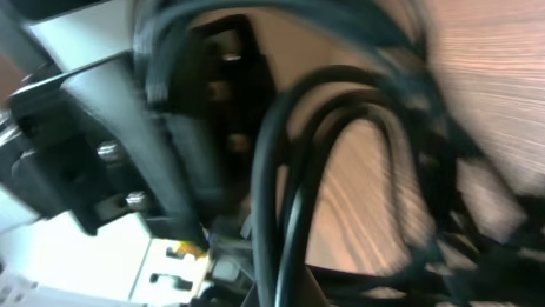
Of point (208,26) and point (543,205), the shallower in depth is point (208,26).
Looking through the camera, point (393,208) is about 413mm away.
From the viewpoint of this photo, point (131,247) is 2226mm away.
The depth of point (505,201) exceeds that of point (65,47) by 147mm.
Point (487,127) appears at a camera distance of 318mm.
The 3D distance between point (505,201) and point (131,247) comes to 2238mm.
